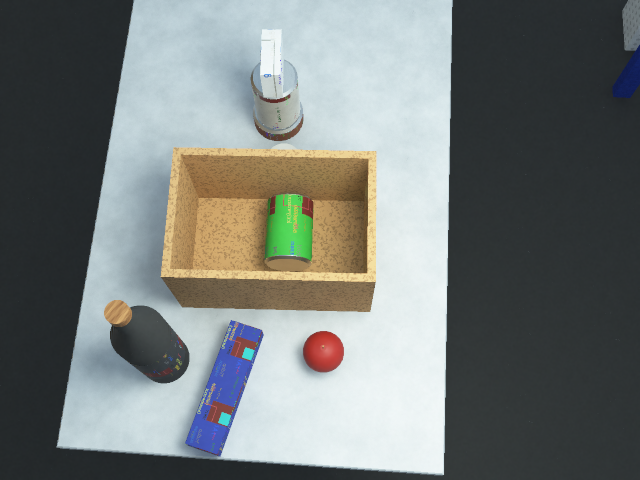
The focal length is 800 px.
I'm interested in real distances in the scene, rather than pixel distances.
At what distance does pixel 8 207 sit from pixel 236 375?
124.5 centimetres

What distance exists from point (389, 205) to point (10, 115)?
1396 mm

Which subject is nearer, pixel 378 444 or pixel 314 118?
pixel 378 444

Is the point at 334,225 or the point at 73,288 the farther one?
the point at 73,288

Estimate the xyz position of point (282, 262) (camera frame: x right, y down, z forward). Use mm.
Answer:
(-58, 35, 1245)

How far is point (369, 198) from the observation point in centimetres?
115.3

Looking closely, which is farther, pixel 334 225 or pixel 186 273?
pixel 334 225

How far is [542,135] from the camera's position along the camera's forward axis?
2.224m

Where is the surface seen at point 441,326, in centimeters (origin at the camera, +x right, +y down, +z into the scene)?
(19.1, 13.6, 126.3)

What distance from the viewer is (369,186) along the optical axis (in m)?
1.159

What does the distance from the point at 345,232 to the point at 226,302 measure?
228 millimetres

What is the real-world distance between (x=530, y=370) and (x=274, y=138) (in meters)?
1.019

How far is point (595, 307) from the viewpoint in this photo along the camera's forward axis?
6.760ft

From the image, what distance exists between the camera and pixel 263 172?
4.044 feet

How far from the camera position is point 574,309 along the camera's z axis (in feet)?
6.757

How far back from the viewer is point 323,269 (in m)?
1.293

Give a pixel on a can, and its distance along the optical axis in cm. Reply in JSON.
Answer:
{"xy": [289, 232], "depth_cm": 123.7}

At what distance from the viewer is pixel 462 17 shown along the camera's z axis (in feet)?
7.724
